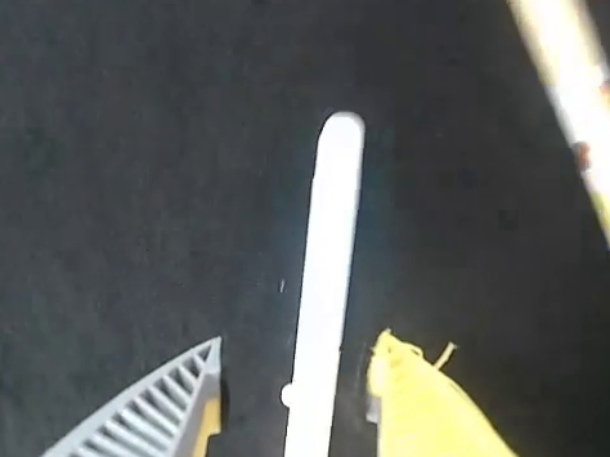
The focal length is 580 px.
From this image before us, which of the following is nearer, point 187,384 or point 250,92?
point 187,384

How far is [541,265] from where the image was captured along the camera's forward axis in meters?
0.177

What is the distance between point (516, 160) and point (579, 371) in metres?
0.067

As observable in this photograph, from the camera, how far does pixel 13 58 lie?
153mm

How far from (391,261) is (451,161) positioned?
0.110 feet

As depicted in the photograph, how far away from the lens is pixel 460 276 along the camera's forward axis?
17.7 centimetres

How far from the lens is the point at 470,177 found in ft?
0.567

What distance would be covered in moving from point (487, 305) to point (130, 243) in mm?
107

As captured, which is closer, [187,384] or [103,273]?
[187,384]

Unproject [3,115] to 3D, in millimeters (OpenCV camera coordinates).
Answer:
(-83, -31, 155)

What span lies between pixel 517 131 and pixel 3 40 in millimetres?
144

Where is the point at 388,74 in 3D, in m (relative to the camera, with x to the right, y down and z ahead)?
(0.023, -0.043, 0.164)

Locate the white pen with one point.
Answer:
[326,256]

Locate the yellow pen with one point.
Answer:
(581,115)

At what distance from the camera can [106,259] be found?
16.5 cm

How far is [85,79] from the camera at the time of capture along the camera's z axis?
0.510ft

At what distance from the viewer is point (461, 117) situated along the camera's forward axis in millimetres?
169

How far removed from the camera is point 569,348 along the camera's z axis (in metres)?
0.182
